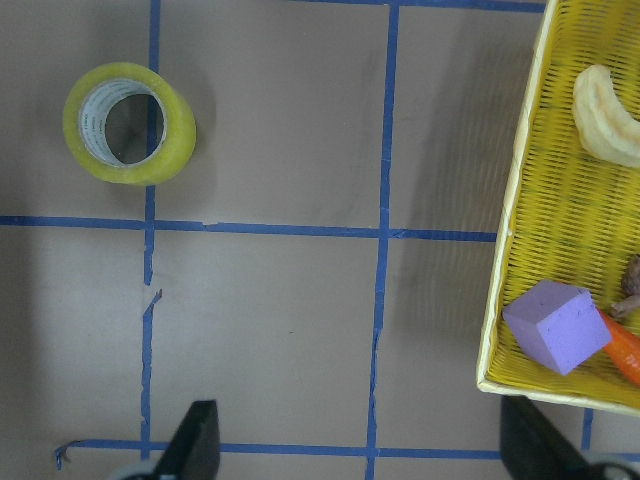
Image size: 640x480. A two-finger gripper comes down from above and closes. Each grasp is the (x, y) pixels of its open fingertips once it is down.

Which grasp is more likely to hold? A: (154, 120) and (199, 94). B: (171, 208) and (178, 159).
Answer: A

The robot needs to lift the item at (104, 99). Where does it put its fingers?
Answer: [[145, 104], [160, 66]]

